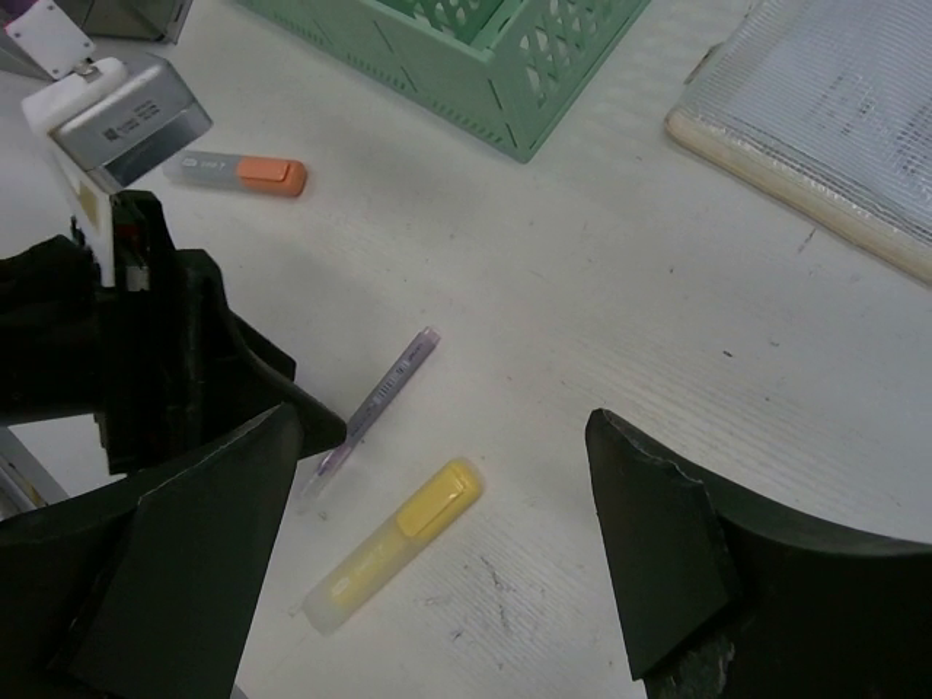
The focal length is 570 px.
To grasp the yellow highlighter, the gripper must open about 0.023 m.
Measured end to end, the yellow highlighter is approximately 0.128 m.
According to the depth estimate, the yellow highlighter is 0.293 m from the camera.
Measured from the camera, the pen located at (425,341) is 0.325 m away.
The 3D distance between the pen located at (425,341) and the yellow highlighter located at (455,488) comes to 0.085 m.
